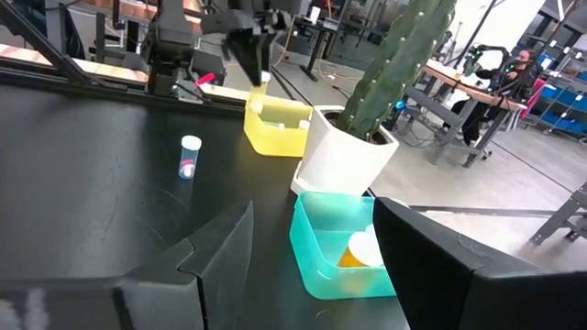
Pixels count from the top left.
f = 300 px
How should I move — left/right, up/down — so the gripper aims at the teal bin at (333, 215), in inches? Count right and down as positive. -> [1.9, 6.6]
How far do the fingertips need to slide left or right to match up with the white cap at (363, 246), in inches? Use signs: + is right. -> 2.8
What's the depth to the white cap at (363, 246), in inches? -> 13.3
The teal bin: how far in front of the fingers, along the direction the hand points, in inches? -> 11.0
